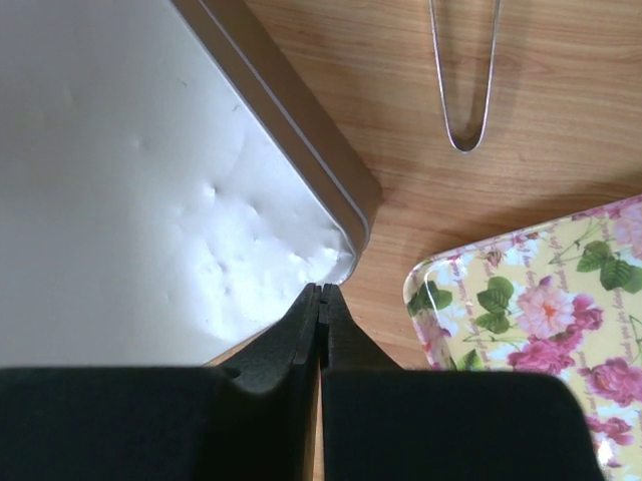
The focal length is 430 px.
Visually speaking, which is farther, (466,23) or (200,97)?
(466,23)

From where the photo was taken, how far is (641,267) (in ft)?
0.683

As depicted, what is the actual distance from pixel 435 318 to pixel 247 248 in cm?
12.8

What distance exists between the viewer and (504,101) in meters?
0.196

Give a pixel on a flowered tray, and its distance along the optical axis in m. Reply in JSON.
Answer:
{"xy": [561, 301], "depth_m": 0.226}

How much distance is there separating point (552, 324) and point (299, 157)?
172mm

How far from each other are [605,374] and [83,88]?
0.294 meters

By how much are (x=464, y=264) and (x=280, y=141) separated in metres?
0.129

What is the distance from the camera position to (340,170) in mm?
186

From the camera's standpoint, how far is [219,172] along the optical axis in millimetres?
166

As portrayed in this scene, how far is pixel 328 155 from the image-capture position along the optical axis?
7.20 inches

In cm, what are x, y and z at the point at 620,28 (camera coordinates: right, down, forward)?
(12.6, -8.9, 17.3)

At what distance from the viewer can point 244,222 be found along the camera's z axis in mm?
172

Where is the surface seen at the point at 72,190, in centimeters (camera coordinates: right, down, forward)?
(-10.6, -2.1, 18.8)

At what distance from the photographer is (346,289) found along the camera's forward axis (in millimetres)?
260

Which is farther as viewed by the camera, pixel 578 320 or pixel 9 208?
pixel 578 320

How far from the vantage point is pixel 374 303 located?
0.849ft

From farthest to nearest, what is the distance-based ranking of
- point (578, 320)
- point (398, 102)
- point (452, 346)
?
point (452, 346), point (578, 320), point (398, 102)
